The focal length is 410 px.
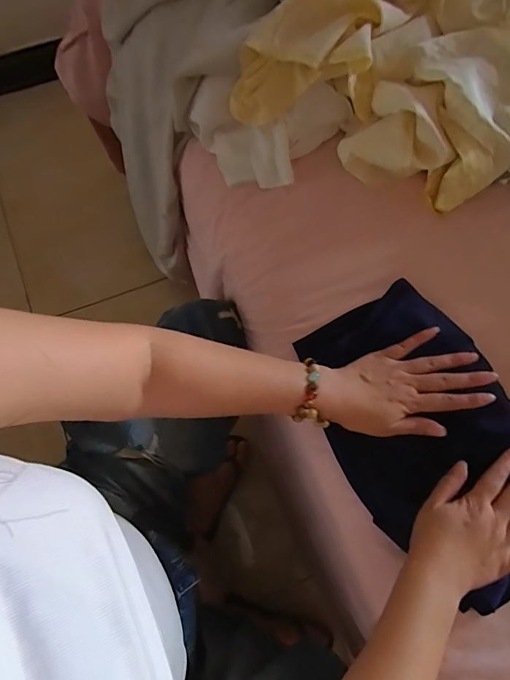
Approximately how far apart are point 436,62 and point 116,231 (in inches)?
27.11

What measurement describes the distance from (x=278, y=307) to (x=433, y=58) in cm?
30.5

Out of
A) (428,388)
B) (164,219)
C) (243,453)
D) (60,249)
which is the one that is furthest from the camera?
(60,249)

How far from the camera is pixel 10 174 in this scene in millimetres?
892

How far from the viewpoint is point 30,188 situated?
0.91m

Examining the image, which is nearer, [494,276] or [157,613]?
[157,613]

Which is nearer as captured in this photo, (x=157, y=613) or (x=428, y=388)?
(x=157, y=613)

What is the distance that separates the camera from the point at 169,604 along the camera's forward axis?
0.34m

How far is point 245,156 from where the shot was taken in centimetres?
53.6

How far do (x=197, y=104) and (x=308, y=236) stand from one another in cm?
20.0

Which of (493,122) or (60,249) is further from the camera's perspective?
(60,249)

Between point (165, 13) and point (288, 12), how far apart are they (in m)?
0.14

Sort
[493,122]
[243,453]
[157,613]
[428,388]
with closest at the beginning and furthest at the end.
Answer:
[157,613] → [428,388] → [493,122] → [243,453]

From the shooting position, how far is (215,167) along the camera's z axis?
1.833 feet

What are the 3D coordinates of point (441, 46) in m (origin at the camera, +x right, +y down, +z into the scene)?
(0.198, -0.303, 0.472)

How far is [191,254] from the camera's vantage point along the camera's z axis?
757 mm

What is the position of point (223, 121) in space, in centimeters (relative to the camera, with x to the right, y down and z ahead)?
(-3.5, -25.0, 52.4)

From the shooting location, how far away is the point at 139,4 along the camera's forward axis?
51.2 cm

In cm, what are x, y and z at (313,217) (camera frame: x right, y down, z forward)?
(7.2, -14.3, 52.4)

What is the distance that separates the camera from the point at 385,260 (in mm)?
494

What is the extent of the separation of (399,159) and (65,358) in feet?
1.38

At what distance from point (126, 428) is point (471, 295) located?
1.429ft

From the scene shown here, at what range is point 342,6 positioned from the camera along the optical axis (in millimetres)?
463
